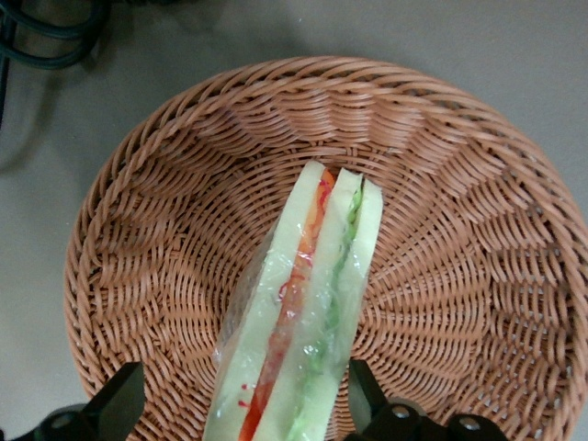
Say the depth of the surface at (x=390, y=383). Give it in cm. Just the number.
24.3
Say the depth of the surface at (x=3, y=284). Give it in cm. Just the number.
26.3
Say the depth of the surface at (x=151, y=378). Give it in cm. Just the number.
23.4
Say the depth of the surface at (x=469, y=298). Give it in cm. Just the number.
22.8
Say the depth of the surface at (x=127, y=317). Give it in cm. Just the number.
22.6
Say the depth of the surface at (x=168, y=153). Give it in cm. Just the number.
18.9
